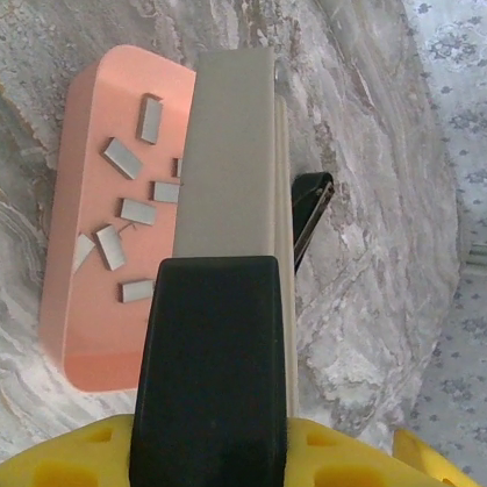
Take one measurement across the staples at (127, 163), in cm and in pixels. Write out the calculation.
Real size ≈ 2.5 cm
Edges: (108, 145), (138, 173)
Size in the image = √((138 - 108)² + (173 - 145)²) = 41 px
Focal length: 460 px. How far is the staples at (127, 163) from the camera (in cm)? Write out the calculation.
Distance = focal length · real size / size in the image = 460 · 2.5 / 41 = 28.0 cm
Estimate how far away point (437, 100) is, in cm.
59.3
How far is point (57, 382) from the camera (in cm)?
27.5
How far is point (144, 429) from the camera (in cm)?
7.6
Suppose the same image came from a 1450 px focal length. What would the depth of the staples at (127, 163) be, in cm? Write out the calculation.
Distance = focal length · real size / size in the image = 1450 · 2.5 / 41 = 88.4 cm
